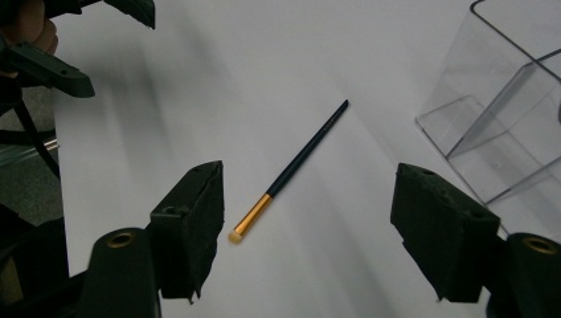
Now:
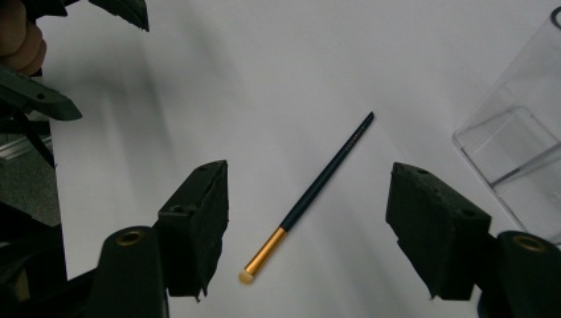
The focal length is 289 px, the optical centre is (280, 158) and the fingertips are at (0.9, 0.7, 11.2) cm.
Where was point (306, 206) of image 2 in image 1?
[288, 178]
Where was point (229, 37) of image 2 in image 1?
[221, 39]
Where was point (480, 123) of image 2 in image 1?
[437, 108]
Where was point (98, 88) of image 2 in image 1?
[101, 83]
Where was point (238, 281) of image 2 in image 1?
[228, 240]
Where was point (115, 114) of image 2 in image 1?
[116, 107]
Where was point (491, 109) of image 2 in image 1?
[445, 97]
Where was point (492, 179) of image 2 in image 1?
[446, 152]
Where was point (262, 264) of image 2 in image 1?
[250, 225]
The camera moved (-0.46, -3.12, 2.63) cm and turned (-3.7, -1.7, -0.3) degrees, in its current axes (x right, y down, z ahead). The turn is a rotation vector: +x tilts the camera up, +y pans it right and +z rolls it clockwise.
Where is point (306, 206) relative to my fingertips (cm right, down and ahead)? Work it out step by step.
Same point in image 1: (288, 178)
Lens distortion: small
Corrected for the turn = (288, 178) rotated by (3.7, 1.7, 0.3) degrees = (297, 159)
Parallax in y = 159 − 206 = -47 px
Pixels from centre = 159 − 158 = 1 px
Depth = (focal length × move down − pixels from centre × move ahead) / parallax = (289 × (-3.12) − 1 × 2.63) / (-47) = (-901.68 − 2.63) / (-47) = -904.31 / (-47) = 19.2 cm
Right of the camera = (x − centre x) × depth / focal length = (306 − 280) × 19.2 / 289 = 1.7 cm
Down from the camera = (y − centre y) × depth / focal length = (206 − 158) × 19.2 / 289 = 3.2 cm
From the fingertips = (right, down, depth) − fingertips = (1.7, 3.2, 19.2) − (0.9, 0.7, 11.2) = (0.8, 2.5, 8.0) cm
Between the fingers? no
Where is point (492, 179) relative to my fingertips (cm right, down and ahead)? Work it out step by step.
Same point in image 1: (446, 152)
Lens distortion: small
Corrected for the turn = (446, 152) rotated by (3.7, 1.7, 0.3) degrees = (458, 134)
Parallax in y = 134 − 179 = -45 px
Pixels from centre = 134 − 158 = -24 px
Depth = (focal length × move down − pixels from centre × move ahead) / parallax = (289 × (-3.12) − (-24) × 2.63) / (-45) = (-901.68 − (-63.12)) / (-45) = -838.56 / (-45) = 18.6 cm
Right of the camera ≈ 13.8 cm
Down from the camera ≈ 1.3 cm
From the fingertips = (right, down, depth) − fingertips = (13.8, 1.3, 18.6) − (0.9, 0.7, 11.2) = (12.9, 0.6, 7.4) cm
Between the fingers? no
